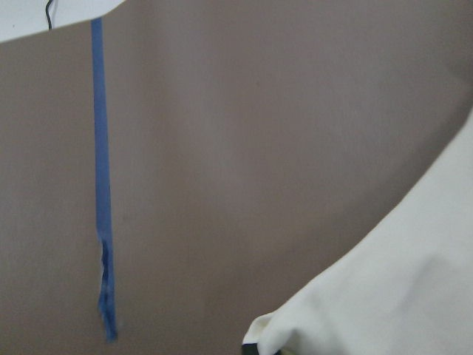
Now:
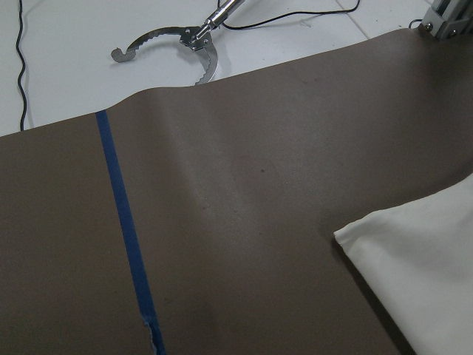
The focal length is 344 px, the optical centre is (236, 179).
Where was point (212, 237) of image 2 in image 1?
[190, 154]
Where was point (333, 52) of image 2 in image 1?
out of view
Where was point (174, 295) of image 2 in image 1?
[136, 213]
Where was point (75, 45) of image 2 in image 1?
out of view
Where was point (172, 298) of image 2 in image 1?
[132, 216]
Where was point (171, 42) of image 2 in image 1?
out of view
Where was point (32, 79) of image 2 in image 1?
[62, 6]
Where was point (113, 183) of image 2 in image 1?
[95, 91]
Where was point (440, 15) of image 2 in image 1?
out of view
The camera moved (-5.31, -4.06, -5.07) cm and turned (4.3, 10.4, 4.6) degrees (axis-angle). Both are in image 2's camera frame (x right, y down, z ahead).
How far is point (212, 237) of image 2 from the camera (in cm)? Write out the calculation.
Same point in image 1: (190, 154)
Lens distortion: small
With the camera's turn undone = (190, 154) rotated by (-4.3, -10.4, -4.6) degrees = (123, 186)
Parallax in x = 123 − 212 = -89 px
Pixels from centre = 123 − 236 = -113 px
Depth = (focal length × move right − pixels from centre × move ahead) ÷ parallax = (344 × (-5.31) − (-113) × (-5.07)) ÷ (-89) = (-1826.64 − 572.91) ÷ (-89) = -2399.55 ÷ (-89) = 27.0 cm
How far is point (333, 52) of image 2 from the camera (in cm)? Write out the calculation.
Same point in image 1: out of view, so can't triangulate
Estimated depth ≈ 37.7 cm
